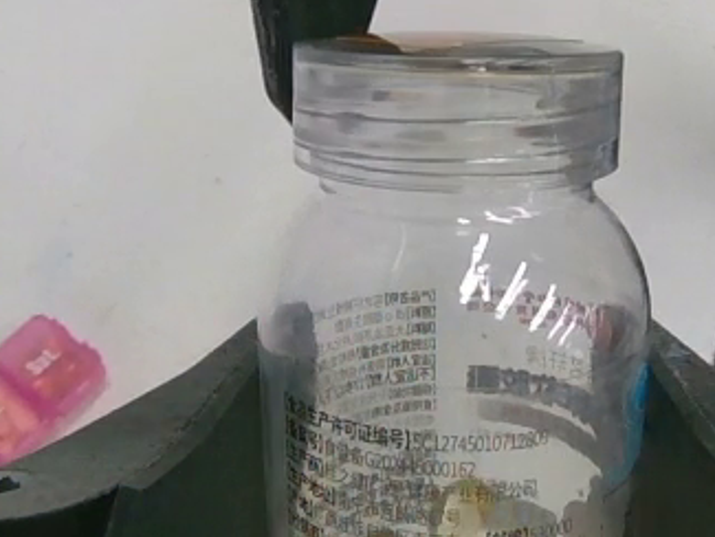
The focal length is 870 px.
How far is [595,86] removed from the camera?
0.086 m

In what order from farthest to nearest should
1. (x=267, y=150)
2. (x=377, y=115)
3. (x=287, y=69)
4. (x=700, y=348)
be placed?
(x=267, y=150), (x=700, y=348), (x=287, y=69), (x=377, y=115)

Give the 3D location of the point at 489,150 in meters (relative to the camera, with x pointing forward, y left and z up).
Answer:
(0.086, -0.013, 0.012)

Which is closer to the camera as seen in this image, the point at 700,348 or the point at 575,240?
the point at 575,240

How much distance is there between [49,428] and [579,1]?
37.1cm

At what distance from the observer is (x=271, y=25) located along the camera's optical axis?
0.113 metres

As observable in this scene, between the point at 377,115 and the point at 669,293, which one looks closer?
the point at 377,115

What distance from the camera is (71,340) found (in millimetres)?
378

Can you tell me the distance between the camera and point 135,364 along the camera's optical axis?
396 mm

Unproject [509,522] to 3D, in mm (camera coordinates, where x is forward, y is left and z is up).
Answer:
(98, -17, -29)

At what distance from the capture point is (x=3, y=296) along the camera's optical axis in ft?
1.350

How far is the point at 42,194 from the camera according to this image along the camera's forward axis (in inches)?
17.24

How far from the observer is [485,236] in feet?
0.295

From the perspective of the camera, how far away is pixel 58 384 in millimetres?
370

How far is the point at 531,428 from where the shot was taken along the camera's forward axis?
0.094 meters

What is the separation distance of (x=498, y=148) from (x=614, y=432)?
39 mm

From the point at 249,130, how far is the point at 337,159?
0.374 m

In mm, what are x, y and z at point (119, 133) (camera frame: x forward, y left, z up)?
(456, 120, 70)

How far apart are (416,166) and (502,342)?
0.021m

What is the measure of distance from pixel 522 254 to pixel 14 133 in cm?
41.6

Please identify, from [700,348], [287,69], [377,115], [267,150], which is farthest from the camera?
[267,150]

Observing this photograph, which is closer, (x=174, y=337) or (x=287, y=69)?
(x=287, y=69)

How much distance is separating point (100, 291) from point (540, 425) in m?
0.347
